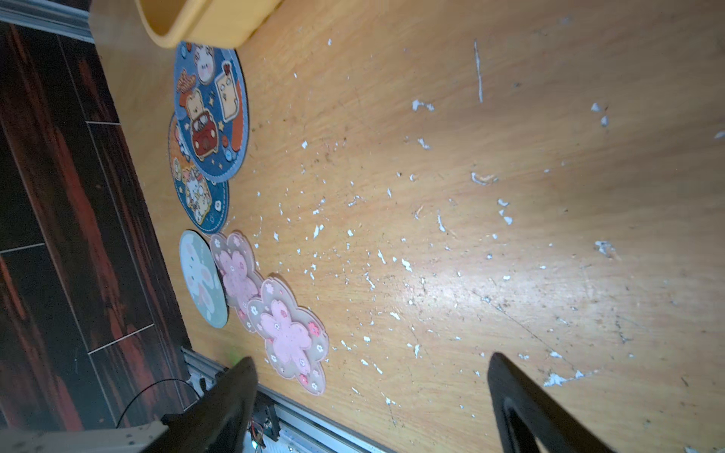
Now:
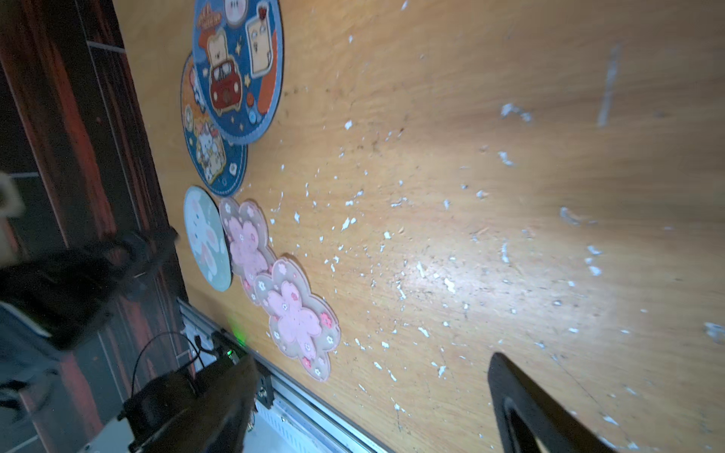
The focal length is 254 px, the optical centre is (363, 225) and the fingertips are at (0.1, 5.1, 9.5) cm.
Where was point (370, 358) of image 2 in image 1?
[356, 357]
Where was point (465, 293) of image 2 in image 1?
[420, 268]
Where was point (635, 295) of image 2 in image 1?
[541, 233]
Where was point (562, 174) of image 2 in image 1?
[465, 146]
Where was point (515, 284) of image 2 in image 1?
[455, 248]
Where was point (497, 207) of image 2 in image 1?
[426, 185]
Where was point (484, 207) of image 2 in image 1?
[417, 187]
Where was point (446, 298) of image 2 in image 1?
[406, 278]
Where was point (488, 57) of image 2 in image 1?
[395, 67]
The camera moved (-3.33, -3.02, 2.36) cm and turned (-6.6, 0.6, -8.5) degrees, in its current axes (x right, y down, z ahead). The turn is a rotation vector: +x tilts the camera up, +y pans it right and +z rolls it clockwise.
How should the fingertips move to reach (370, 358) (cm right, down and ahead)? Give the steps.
In image 1: (356, 357)
Lens distortion: small
Without the rotation = (356, 357) rotated by (6.6, -0.6, 8.5) degrees = (337, 319)
Shift in y = 319 - 358 = -39 px
Pixels from centre = 319 - 225 = 94 px
Depth = (focal length × move down - pixels from centre × move ahead) / shift = (254 × (-3.02) - 94 × 2.36) / (-39) = (-767.08 - 221.84) / (-39) = -988.92 / (-39) = 25.4 cm
Right of the camera ≈ 0.6 cm
Down from the camera ≈ 12.4 cm
Offset = (right, down, depth) - fingertips = (0.6, 12.4, 25.4) - (0.1, 5.1, 9.5) = (0.5, 7.3, 15.9) cm
Between the fingers? no
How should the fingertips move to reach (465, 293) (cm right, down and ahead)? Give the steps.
In image 1: (420, 268)
Lens distortion: small
Without the rotation = (420, 268) rotated by (6.6, -0.6, 8.5) degrees = (412, 246)
Shift in x = 412 - 465 = -53 px
Pixels from centre = 412 - 363 = 49 px
Depth = (focal length × move right - pixels from centre × move ahead) / shift = (254 × (-3.33) - 49 × 2.36) / (-53) = (-845.82 - 115.64) / (-53) = -961.46 / (-53) = 18.1 cm
Right of the camera ≈ 7.3 cm
Down from the camera ≈ 4.5 cm
Offset = (right, down, depth) - fingertips = (7.3, 4.5, 18.1) - (0.1, 5.1, 9.5) = (7.2, -0.6, 8.6) cm
Between the fingers? no
